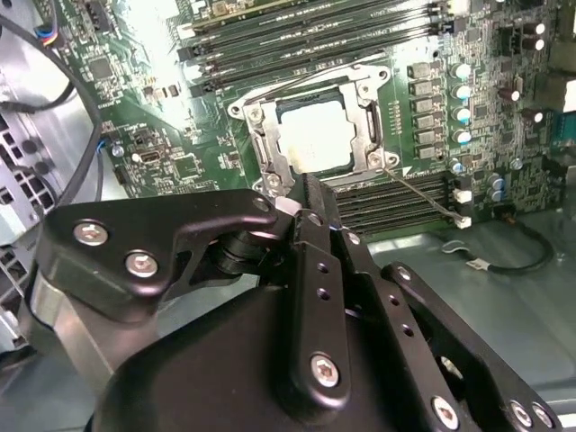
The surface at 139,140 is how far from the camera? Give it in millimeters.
238 millimeters
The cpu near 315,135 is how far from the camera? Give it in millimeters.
228 millimeters
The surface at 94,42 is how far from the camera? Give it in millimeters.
213 millimeters
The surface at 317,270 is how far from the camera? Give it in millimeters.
91 millimeters
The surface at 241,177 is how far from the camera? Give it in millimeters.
252 millimeters
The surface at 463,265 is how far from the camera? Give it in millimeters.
235 millimeters
